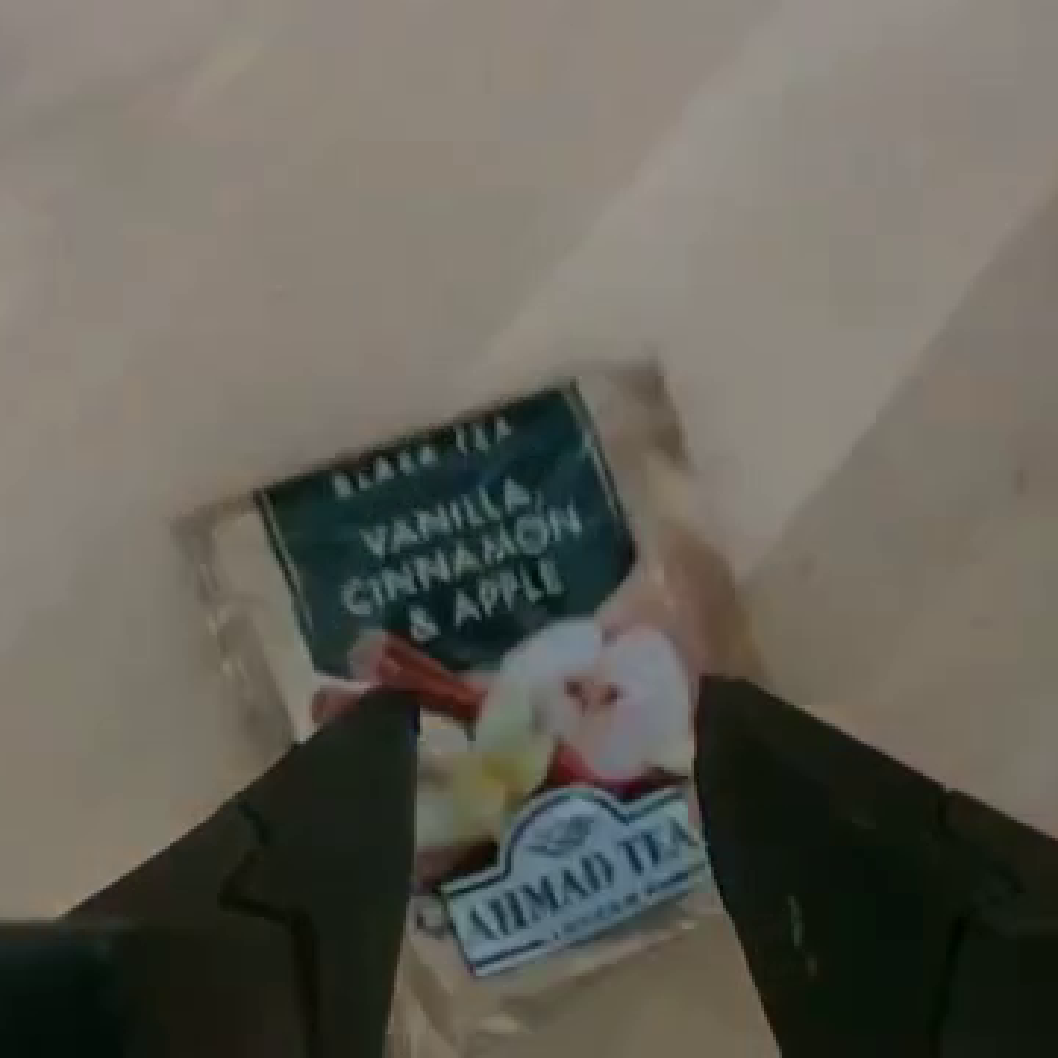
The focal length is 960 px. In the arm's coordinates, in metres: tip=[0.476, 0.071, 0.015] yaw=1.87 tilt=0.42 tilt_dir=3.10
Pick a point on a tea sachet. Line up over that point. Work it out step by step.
Tea sachet: pixel (498, 692)
Where the gripper would land: (535, 697)
Gap right in the image ≈ -0.005 m
Gap up in the image ≈ 0.001 m
Image right, in the arm's axes = (cos(yaw), sin(yaw)) = (cos(1.87), sin(1.87)) = (-0.295, 0.956)
Image up, in the arm's axes = (-sin(yaw), cos(yaw)) = (-0.956, -0.295)
Move = gap right * image right + gap up * image up = -0.005 * (-0.295, 0.956) + 0.001 * (-0.956, -0.295) = (0.001, -0.005) m
Goal = tip + move = (0.476, 0.071) + (0.001, -0.005) = (0.477, 0.066) m
Length of the move = sqrt(0.001^2 + (-0.005)^2) = 0.005 m
Lined up before the move (within 0.02 m)? 0.005 < 0.02, so yes
